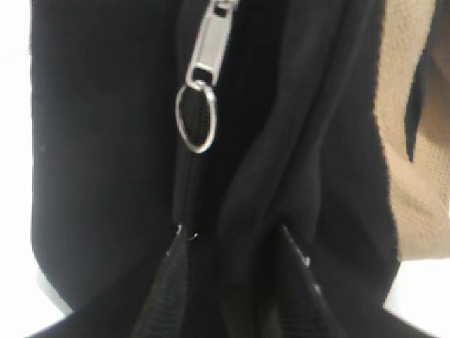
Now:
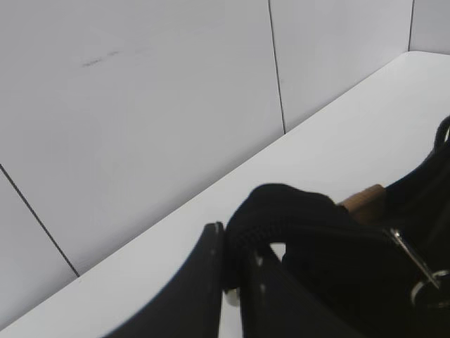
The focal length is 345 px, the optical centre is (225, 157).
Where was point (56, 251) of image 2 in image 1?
out of view
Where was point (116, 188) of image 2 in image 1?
out of view
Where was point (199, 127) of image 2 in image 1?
out of view
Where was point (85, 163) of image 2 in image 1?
out of view
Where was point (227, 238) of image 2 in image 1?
on the gripper
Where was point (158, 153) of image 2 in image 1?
out of view
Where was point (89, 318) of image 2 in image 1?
out of view
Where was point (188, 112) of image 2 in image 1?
out of view
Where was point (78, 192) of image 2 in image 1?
out of view
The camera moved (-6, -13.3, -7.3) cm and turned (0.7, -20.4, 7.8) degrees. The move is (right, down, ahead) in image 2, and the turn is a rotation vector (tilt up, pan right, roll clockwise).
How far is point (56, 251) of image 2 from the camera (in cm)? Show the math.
Match in image 1: out of view, so can't triangulate
Estimated depth ≈ 43.3 cm
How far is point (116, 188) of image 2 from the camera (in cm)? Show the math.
Match in image 1: out of view, so can't triangulate
Estimated depth ≈ 46.0 cm
